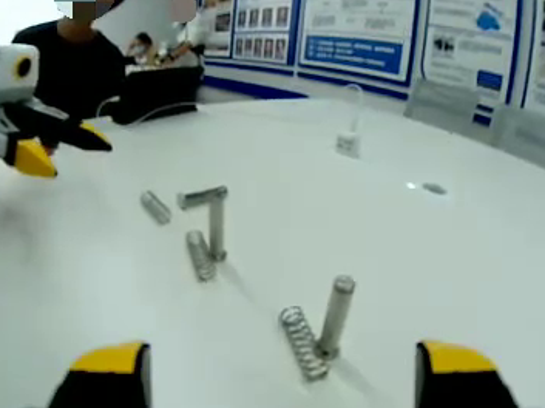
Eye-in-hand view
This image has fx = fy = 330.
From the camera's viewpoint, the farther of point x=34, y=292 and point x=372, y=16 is point x=372, y=16.
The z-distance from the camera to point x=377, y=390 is 158 mm.
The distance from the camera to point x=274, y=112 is 857 mm.
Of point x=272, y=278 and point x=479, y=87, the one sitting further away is point x=479, y=87.
